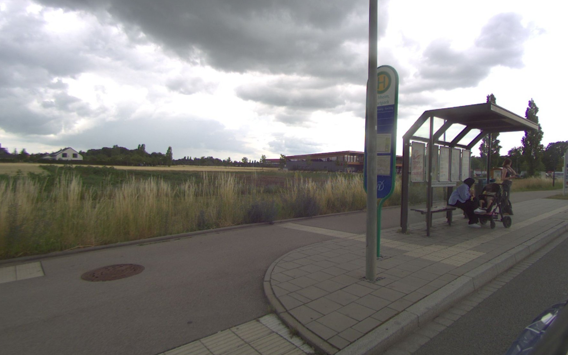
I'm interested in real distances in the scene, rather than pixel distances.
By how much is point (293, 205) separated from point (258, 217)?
161 cm

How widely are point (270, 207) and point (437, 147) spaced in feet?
14.6

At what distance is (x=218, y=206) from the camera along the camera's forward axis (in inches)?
319

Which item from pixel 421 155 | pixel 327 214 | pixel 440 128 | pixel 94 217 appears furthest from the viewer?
pixel 327 214

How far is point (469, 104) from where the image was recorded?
6126 mm

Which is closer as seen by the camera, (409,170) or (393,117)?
(393,117)

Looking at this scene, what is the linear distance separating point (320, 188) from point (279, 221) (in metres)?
2.38

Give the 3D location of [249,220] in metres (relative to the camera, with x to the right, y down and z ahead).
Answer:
(-0.88, 1.05, 8.16)

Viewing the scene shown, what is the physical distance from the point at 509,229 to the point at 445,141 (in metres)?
2.49

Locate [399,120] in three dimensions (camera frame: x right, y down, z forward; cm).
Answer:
(176, -84, 487)

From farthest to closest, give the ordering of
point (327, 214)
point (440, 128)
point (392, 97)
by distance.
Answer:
point (327, 214)
point (440, 128)
point (392, 97)

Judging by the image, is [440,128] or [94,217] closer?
[94,217]

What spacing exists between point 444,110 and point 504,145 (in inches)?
2925

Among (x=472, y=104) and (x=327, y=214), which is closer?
(x=472, y=104)

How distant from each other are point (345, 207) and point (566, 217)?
6.34 metres

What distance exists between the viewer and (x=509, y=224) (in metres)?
7.88

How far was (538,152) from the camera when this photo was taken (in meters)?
60.6

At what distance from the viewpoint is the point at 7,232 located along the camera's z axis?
16.9ft

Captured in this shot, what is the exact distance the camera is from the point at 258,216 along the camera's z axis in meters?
8.18

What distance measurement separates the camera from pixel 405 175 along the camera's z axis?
7.10 metres

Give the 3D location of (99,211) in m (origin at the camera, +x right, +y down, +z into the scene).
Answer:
(-3.79, 0.68, 6.51)

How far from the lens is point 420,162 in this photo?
7.31 meters

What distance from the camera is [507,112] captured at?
6.43 meters
